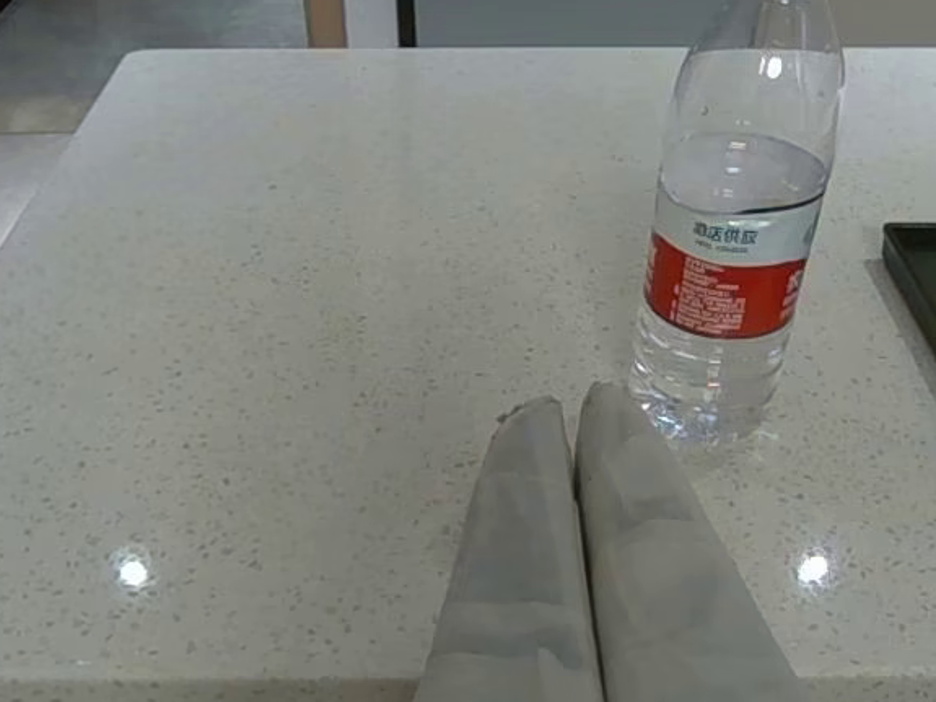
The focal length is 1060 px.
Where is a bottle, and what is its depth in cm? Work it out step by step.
Position in the image: (739, 204)
Edge pixels: (661, 155), (828, 186)
Size in pixels = √((828 - 661)² + (186 - 155)²) = 170 px
True size ≈ 6.2 cm
Distance from the camera = focal length × true size / size in pixels = 1060 × 6.2 / 170 = 38.7 cm
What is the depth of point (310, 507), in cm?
44.0
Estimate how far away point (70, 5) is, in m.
2.933
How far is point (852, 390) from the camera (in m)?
0.495
